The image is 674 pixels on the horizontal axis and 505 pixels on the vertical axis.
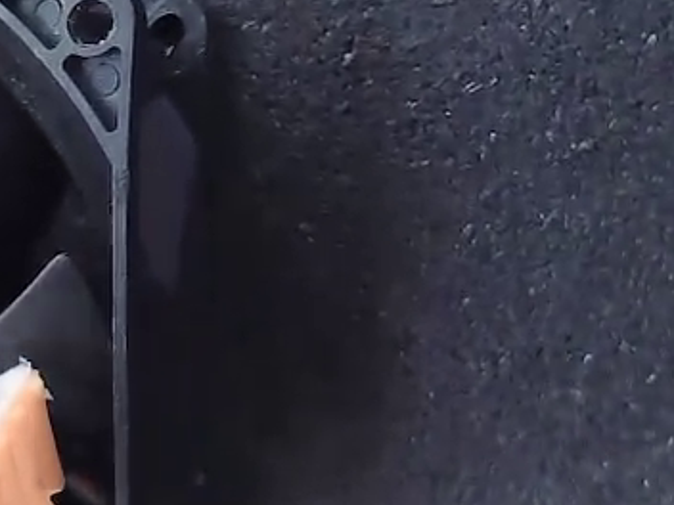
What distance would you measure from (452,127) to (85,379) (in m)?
0.054

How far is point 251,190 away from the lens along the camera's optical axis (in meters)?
0.133

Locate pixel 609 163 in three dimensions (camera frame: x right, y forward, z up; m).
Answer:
(0.033, 0.126, 0.011)

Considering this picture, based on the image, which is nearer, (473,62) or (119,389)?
(119,389)

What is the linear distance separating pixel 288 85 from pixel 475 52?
2.3cm

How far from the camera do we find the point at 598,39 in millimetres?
124

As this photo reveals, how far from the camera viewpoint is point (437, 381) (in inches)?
5.26

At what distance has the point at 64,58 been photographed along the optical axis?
10.0 cm

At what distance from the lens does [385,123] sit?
0.424ft

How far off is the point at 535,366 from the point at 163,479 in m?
0.049

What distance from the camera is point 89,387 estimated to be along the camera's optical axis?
0.362ft

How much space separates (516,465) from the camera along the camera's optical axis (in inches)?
5.29

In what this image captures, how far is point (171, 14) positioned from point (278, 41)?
1.4 centimetres

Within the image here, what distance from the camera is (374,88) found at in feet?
0.422

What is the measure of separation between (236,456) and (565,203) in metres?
0.054

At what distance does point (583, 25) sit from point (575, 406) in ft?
0.159

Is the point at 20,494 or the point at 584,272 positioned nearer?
the point at 20,494

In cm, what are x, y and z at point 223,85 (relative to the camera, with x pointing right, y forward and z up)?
(-1.4, 13.1, 2.1)

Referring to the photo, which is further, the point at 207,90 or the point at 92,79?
the point at 207,90

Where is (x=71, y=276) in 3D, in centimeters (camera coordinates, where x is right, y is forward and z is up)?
(-2.8, 10.7, -0.3)

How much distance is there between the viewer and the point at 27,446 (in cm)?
10.9
